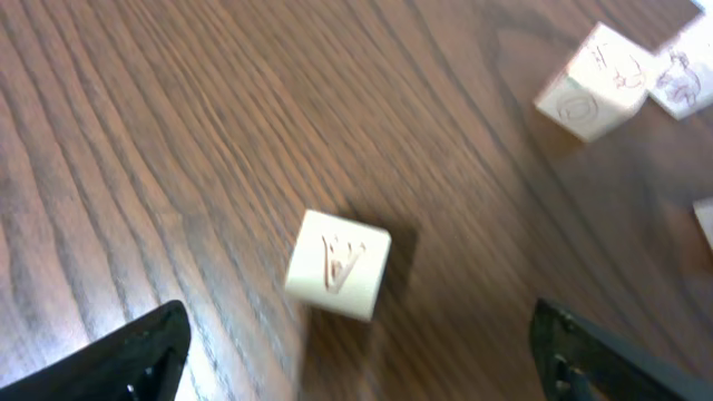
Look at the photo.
> Out of point (626, 31) and point (289, 169), which is closer in?
point (289, 169)
> Judge whether point (443, 133) lies more than 5 inches away from the camera. (Y/N)
Y
> Estimate depth: point (93, 107).
6.5 inches
> I'd like the distance from the camera to point (19, 167).
6.1 inches
> What's the range from the camera to point (618, 310)?
5.9 inches
